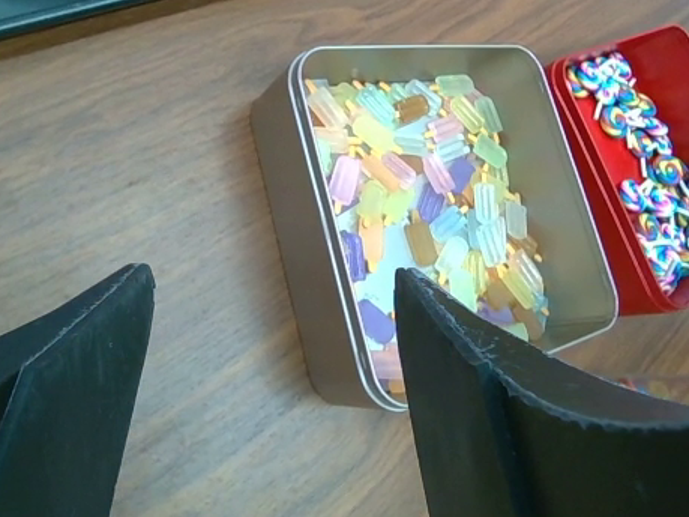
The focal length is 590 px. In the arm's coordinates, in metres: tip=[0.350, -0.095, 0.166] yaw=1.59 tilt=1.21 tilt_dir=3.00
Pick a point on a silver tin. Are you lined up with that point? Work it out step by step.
Silver tin: pixel (284, 163)
Where the gripper would land, going straight down: (154, 329)
Gap right in the picture ≈ 0.055 m
Gap up in the picture ≈ 0.084 m
Picture right, in the arm's axes = (cos(yaw), sin(yaw)) = (cos(1.59), sin(1.59)) = (-0.019, 1.000)
Picture up, in the arm's axes = (-sin(yaw), cos(yaw)) = (-1.000, -0.019)
Move = gap right × picture right + gap up × picture up = 0.055 × (-0.019, 1.000) + 0.084 × (-1.000, -0.019) = (-0.085, 0.053) m
Target = tip + move = (0.350, -0.095) + (-0.085, 0.053) = (0.265, -0.042) m
Length of the move = √((-0.085)² + 0.053²) = 0.100 m
Lined up (within 0.02 m)? 0.100 ≥ 0.02, so no
